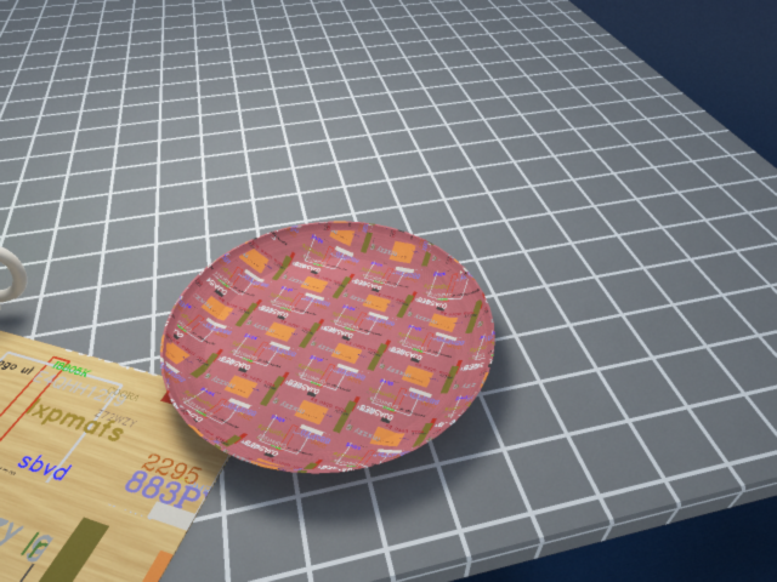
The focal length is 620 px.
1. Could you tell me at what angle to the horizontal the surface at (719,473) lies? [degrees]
approx. 0°
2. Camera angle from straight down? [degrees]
approx. 45°
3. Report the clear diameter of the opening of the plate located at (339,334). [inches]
approx. 9in
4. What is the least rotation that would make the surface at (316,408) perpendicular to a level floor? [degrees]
approx. 90°
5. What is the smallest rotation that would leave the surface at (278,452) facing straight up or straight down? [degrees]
approx. 31°
